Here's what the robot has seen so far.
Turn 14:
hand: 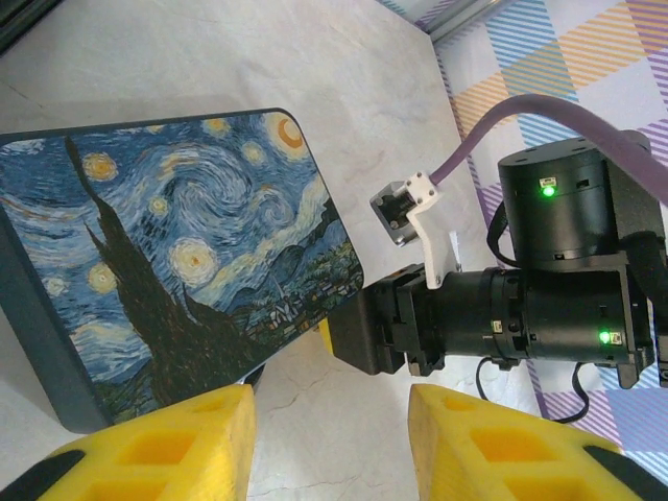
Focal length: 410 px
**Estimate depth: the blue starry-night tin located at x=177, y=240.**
7.3 in

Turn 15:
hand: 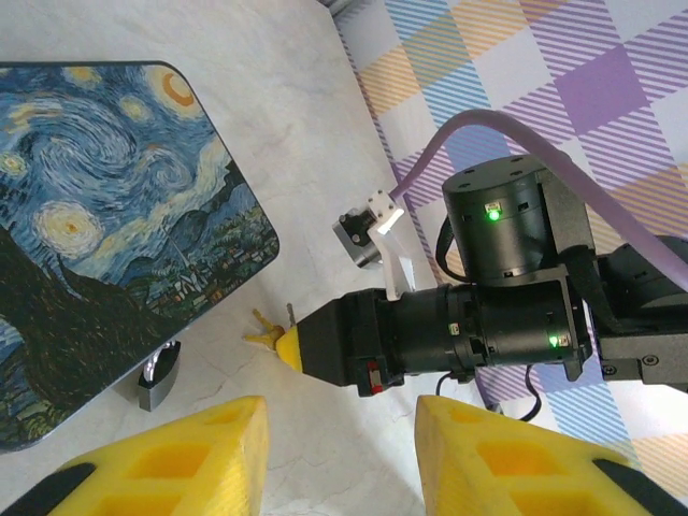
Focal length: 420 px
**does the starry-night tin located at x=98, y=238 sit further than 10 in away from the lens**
No

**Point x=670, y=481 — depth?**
23.4 in

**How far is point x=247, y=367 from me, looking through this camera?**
12.0 in

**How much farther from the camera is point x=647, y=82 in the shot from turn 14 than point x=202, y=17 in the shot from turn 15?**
5.6 in

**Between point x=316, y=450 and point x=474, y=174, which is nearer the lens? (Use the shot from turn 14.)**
Point x=316, y=450

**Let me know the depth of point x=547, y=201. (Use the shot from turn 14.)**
7.8 in

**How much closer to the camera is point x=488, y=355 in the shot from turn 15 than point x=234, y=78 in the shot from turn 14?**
3.7 in

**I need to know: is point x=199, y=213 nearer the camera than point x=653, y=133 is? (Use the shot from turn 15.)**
Yes

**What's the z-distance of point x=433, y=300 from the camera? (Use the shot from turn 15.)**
10.6 in

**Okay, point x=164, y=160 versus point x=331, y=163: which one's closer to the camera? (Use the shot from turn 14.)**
Point x=164, y=160

